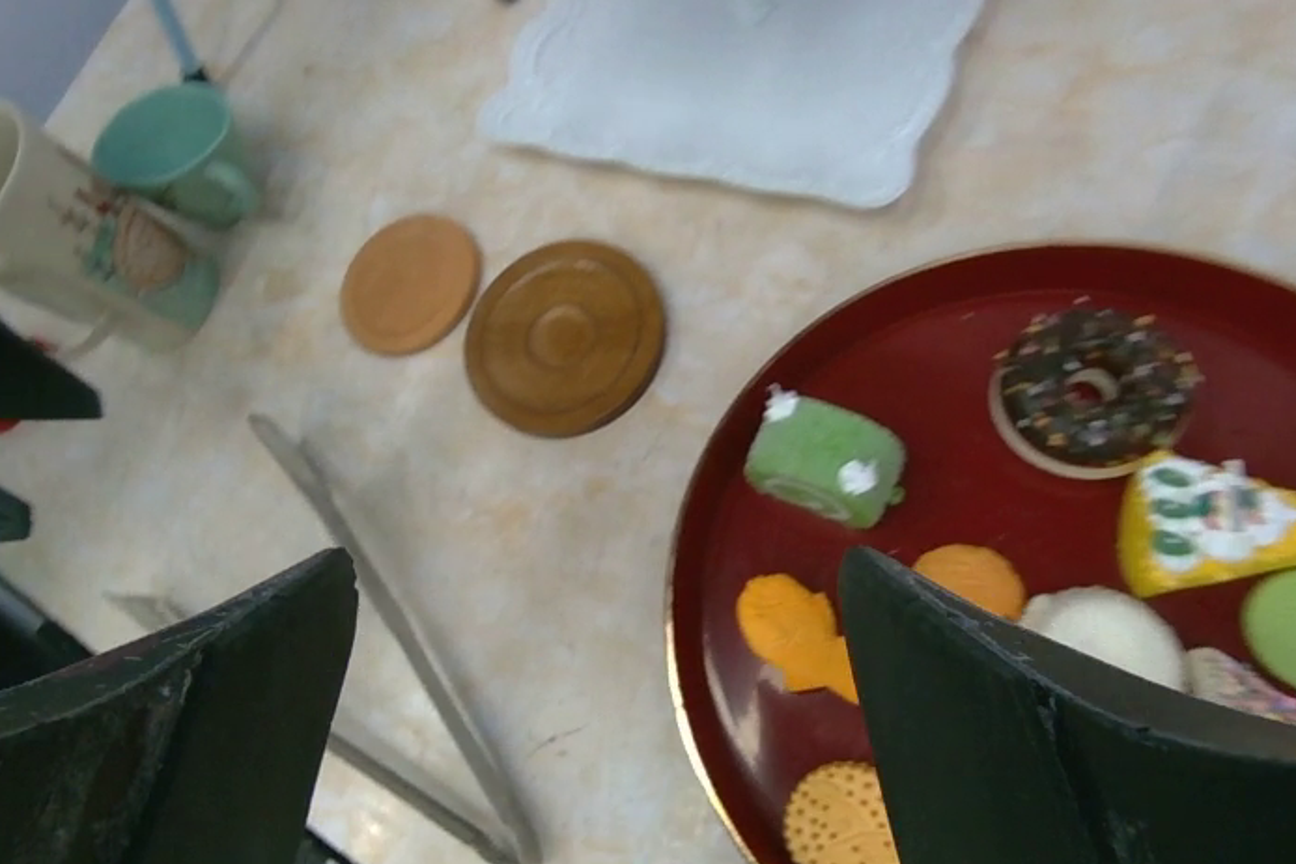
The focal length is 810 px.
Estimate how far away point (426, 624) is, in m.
0.40
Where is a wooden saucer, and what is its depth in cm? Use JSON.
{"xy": [566, 334], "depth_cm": 42.1}
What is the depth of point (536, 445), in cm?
41.4
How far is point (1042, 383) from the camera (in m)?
0.31
